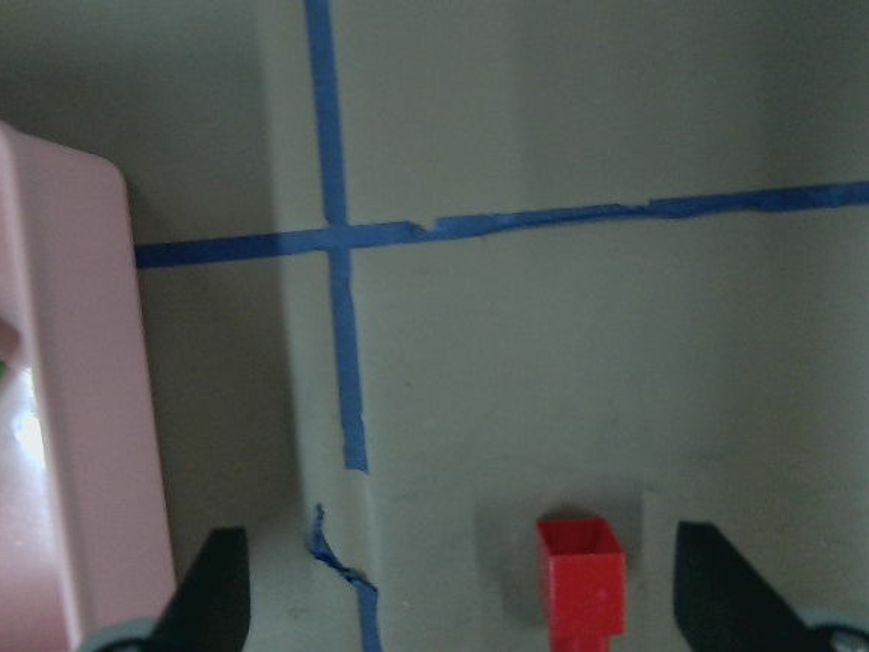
Input: Horizontal and vertical move so the jaws point at the red block near (581, 554)? (in centimeters)
Output: Right by 6.0 centimetres, then down by 6.3 centimetres.
Input: How much farther forward along the tool axis is the red block near (581, 554) than the fingertips? (in centimeters)
Output: Approx. 12.4 centimetres.
